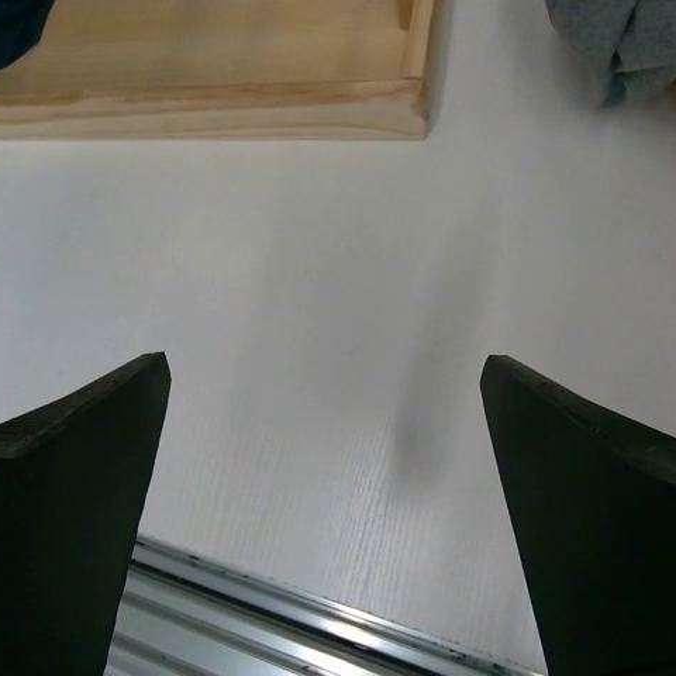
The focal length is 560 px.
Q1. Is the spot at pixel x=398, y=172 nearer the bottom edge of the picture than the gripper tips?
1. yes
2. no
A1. 2. no

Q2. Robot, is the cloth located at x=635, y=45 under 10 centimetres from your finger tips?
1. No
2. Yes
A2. 1. No

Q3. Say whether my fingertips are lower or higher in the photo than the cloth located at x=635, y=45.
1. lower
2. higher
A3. 1. lower

